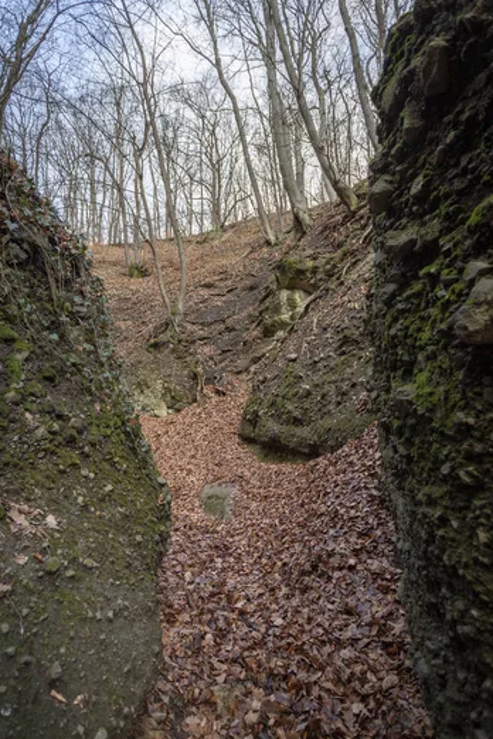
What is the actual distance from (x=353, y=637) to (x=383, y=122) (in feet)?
16.9

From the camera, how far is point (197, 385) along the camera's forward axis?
491 inches

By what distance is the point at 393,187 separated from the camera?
13.5 feet

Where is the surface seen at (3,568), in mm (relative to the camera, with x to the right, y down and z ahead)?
(-1825, 1497, 2933)

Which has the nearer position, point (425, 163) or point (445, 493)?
point (445, 493)

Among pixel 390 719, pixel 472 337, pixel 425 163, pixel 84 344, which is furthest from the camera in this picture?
pixel 84 344

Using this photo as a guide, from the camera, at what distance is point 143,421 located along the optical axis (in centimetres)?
1168

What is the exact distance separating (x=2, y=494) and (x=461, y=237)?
4.13 m

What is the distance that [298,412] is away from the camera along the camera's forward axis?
27.4 feet

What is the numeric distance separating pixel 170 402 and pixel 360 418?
6726mm

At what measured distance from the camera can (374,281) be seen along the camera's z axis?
4835 mm

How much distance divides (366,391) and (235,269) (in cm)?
1207

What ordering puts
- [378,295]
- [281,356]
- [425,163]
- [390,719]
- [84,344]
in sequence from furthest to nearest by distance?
[281,356]
[84,344]
[378,295]
[425,163]
[390,719]

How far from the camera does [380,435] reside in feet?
14.6

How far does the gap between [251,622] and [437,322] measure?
3481 mm

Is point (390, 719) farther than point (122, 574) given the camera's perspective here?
No

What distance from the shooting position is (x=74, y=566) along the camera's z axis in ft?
11.1

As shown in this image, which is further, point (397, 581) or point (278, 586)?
point (278, 586)

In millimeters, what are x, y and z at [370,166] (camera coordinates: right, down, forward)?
(1308, -2142, 4407)

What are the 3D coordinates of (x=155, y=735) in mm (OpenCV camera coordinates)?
(-684, 2740, 2875)

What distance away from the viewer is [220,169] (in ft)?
96.3

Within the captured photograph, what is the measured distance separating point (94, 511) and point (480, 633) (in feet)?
11.0

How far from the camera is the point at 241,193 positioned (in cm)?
3335
